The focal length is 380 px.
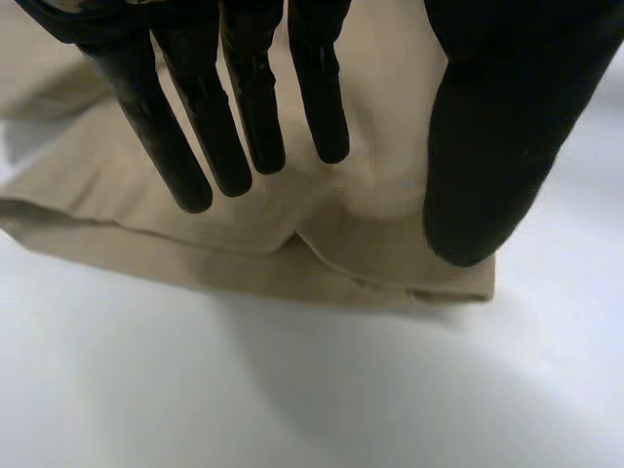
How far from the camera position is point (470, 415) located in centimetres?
18.4

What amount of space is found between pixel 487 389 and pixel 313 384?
0.087 metres

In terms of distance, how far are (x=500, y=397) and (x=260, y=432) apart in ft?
0.390

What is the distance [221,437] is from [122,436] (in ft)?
0.161

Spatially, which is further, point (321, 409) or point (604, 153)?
point (604, 153)

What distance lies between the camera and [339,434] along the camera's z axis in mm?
182

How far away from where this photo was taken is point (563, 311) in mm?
208

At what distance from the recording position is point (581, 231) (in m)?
0.232

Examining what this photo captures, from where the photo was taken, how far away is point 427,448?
0.583ft

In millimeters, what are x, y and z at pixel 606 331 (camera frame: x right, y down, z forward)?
(156, 50, 201)

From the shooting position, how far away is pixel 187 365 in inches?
7.92

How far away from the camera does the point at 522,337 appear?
20.1cm

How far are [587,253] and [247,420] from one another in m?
0.214

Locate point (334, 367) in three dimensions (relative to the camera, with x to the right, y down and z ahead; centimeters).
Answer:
(1.1, 6.7, 19.8)

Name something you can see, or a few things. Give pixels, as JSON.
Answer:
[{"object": "tan hem", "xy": [245, 264]}]

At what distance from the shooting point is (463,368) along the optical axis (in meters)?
0.195

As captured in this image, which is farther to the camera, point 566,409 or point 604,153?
point 604,153
